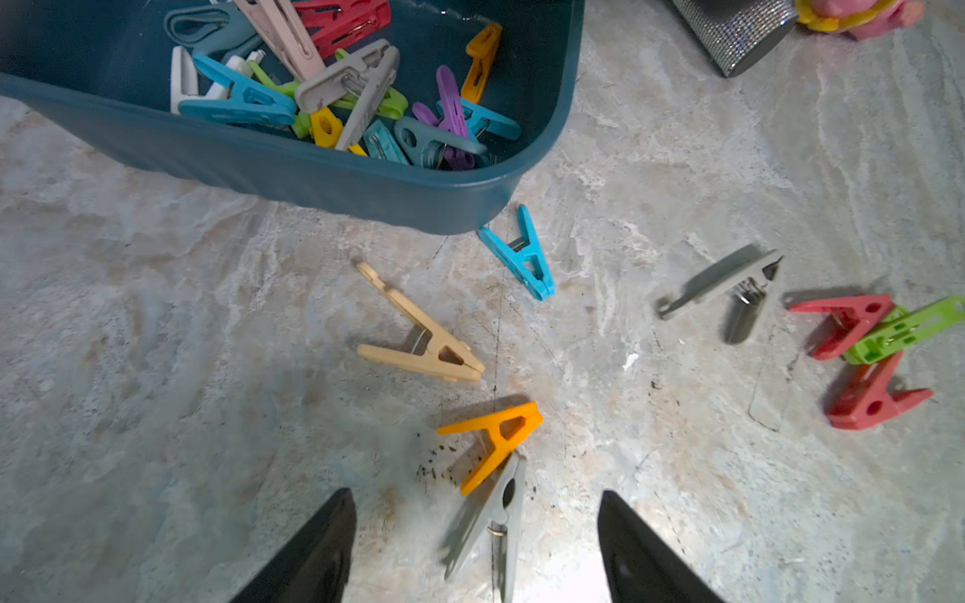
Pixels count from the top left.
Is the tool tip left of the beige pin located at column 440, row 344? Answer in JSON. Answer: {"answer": false}
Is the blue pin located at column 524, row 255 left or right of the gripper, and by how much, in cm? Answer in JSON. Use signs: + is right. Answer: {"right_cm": 2.5}
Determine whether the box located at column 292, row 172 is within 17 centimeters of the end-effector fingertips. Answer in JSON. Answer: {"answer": true}
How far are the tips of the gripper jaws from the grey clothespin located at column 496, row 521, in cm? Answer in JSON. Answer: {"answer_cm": 7.0}
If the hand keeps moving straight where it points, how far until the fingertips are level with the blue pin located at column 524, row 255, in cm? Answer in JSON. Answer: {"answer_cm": 10.5}
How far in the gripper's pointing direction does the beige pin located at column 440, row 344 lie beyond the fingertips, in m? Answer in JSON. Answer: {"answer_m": 0.070}
